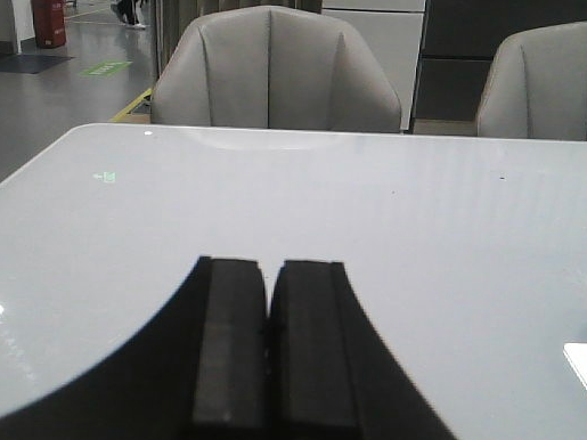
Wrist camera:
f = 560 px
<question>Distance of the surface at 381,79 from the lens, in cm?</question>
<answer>Approx. 109.4 cm</answer>
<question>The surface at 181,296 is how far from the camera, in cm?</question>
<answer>Approx. 10.0 cm</answer>
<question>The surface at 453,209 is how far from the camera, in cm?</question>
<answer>Approx. 65.0 cm</answer>
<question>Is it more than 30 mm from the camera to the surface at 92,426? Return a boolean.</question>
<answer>True</answer>
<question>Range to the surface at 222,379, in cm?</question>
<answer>Approx. 8.1 cm</answer>
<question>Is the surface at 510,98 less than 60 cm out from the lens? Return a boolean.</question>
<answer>False</answer>
